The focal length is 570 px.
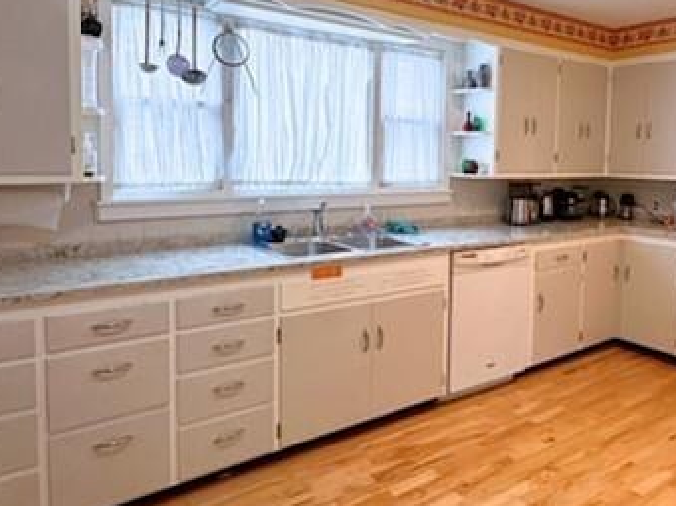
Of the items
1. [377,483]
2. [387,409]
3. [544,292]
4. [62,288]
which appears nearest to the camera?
[62,288]

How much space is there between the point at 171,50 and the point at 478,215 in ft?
7.92

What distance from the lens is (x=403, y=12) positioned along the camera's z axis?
3.30m

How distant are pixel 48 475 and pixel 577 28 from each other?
430 centimetres

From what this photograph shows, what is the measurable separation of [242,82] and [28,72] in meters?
1.08

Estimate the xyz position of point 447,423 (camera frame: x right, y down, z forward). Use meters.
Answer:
(0.61, 0.91, 3.18)

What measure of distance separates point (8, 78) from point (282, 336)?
1.51 metres

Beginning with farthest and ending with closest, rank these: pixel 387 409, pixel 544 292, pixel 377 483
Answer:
1. pixel 544 292
2. pixel 387 409
3. pixel 377 483

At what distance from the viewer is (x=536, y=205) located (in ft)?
13.9

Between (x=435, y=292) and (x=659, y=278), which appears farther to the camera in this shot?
(x=659, y=278)

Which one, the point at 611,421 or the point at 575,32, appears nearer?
the point at 611,421

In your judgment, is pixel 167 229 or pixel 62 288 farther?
pixel 167 229

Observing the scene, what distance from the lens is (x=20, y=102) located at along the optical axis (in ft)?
7.50

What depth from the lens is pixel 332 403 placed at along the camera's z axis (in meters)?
2.92

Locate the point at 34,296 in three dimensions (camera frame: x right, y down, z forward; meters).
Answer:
(-1.04, 0.14, 2.14)

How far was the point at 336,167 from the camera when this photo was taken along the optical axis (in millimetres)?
3494

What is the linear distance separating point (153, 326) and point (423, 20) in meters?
2.35

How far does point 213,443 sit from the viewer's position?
2.62 meters

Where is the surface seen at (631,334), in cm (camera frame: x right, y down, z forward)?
(221, 60, 414)

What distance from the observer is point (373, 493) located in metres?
2.58

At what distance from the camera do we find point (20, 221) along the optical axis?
2536 millimetres

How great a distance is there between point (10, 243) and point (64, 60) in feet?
2.68

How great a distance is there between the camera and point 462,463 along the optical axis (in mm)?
2787
